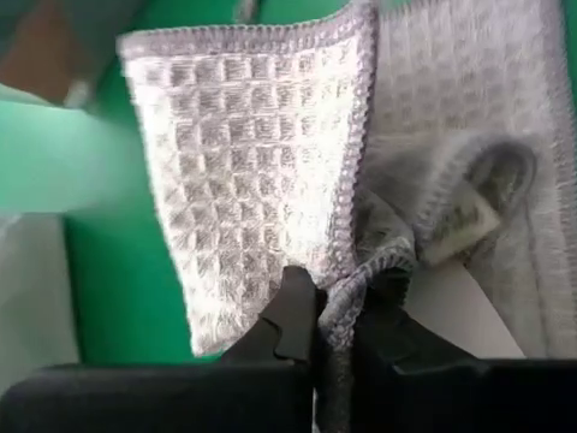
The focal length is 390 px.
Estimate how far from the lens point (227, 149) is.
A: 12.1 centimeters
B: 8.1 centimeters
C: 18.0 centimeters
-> A
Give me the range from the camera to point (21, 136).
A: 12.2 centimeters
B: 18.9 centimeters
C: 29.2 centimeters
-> C
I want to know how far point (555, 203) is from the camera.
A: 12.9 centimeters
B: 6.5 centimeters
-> A
